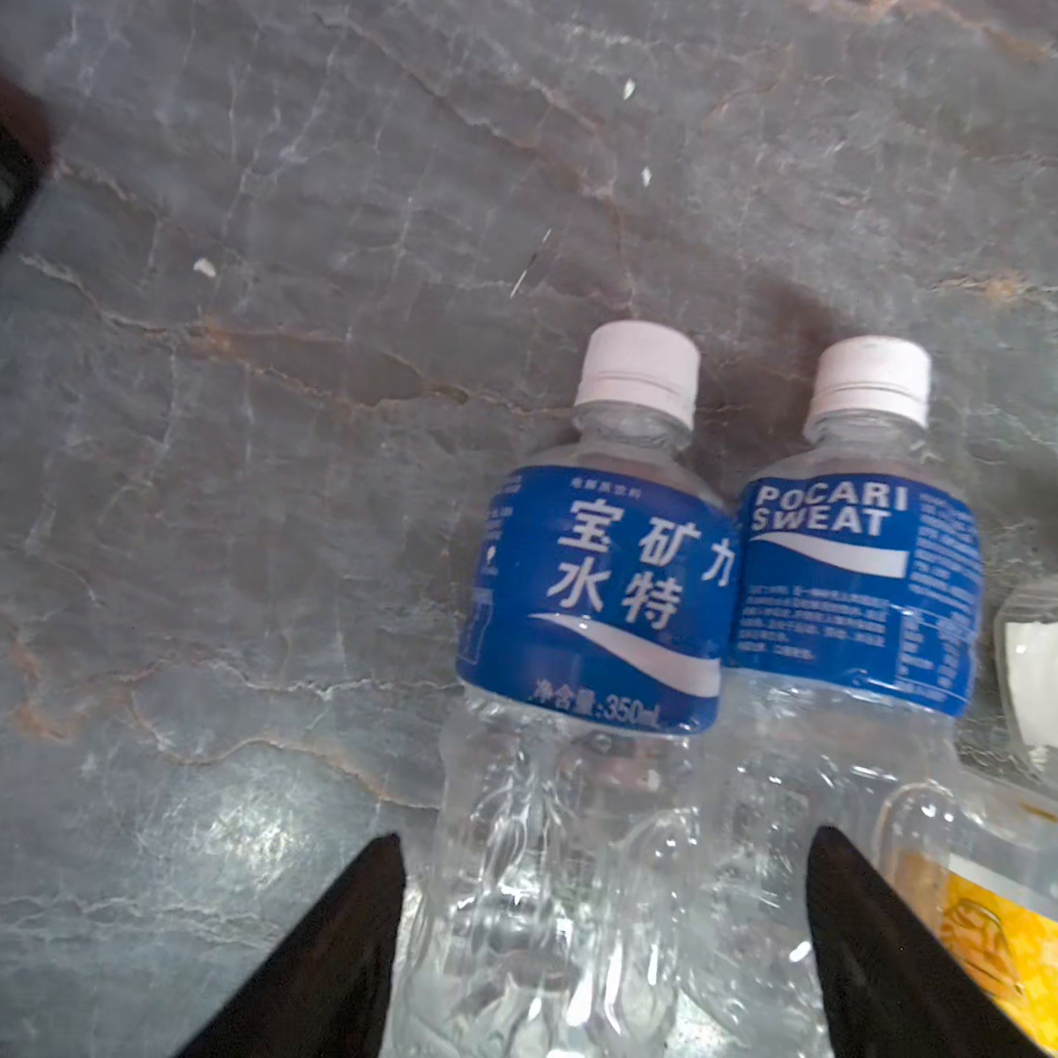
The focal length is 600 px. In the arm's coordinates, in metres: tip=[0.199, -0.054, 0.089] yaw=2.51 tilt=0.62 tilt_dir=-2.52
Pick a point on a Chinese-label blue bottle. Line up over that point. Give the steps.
Chinese-label blue bottle: at (591, 596)
Spot straight below the gripper: (539, 747)
Error right in the picture ~ 0.003 m
Error up in the picture ~ 0.040 m
Picture right, in the arm's axes = (cos(yaw), sin(yaw)) = (cos(2.51), sin(2.51)) = (-0.807, 0.590)
Picture up, in the arm's axes = (-sin(yaw), cos(yaw)) = (-0.590, -0.807)
Move = error right * picture right + error up * picture up = 0.003 * (-0.807, 0.590) + 0.040 * (-0.590, -0.807) = (-0.026, -0.031) m
New position = tip + move = (0.199, -0.054) + (-0.026, -0.031) = (0.173, -0.085) m
Length of the move = sqrt((-0.026)**2 + (-0.031)**2) = 0.040 m
Already lined up (within 0.02 m)? 0.040 >= 0.02, so no
